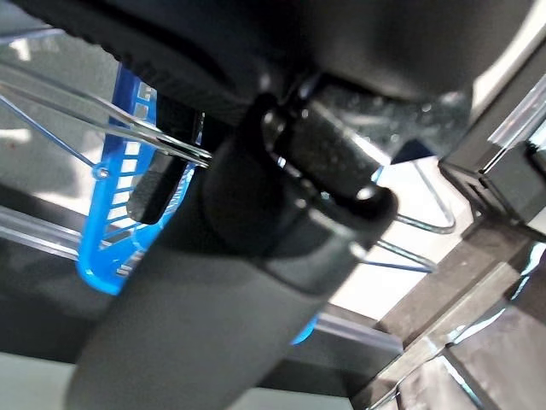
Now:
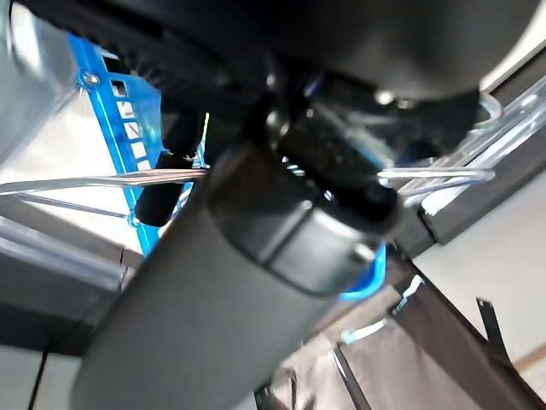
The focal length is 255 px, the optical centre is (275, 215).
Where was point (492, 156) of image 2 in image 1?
out of view
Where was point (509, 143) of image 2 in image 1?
out of view
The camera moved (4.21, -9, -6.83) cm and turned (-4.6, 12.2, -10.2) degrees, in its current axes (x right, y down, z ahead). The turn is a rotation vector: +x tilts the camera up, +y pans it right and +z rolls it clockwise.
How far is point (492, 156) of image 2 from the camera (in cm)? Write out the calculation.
In image 1: out of view, so can't triangulate
Depth by eye ≈ 66.7 cm
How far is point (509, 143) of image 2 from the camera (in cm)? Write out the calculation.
In image 1: out of view, so can't triangulate
Depth by eye ≈ 65.8 cm
